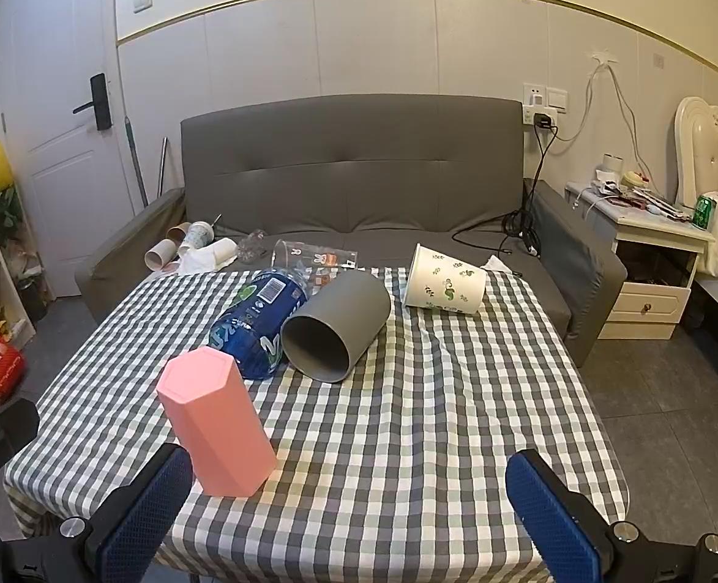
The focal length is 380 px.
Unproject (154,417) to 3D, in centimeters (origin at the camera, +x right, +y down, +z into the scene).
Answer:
(-19.0, 11.2, 29.8)

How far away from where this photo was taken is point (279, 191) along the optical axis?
1207 millimetres

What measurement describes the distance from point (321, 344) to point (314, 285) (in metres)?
0.082

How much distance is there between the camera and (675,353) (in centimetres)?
105.3

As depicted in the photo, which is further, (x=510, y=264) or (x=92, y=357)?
(x=510, y=264)

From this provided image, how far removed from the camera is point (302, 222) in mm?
1234

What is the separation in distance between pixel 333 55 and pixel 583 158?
95.5cm

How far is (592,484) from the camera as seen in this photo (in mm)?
217

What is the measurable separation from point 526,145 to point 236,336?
1.215 meters

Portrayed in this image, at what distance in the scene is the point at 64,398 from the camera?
315 mm

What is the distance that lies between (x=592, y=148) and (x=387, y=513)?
1.441 meters

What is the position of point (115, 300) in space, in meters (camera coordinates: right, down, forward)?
(-0.681, 0.006, 0.907)

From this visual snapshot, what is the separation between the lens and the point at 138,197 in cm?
138.2

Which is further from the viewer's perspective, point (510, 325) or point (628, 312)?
point (628, 312)

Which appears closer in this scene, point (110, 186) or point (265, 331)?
point (265, 331)

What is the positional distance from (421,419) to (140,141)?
1528 mm

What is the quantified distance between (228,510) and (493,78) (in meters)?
1.352

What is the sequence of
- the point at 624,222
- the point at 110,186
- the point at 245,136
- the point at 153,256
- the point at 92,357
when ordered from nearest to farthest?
the point at 92,357, the point at 624,222, the point at 153,256, the point at 245,136, the point at 110,186

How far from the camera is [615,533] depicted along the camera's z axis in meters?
0.056

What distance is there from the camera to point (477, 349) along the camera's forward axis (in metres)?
0.365

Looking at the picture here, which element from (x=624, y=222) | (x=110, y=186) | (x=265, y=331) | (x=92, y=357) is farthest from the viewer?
(x=110, y=186)

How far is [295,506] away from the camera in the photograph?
225 millimetres

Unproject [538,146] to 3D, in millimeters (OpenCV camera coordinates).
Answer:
(619, -520, 1141)
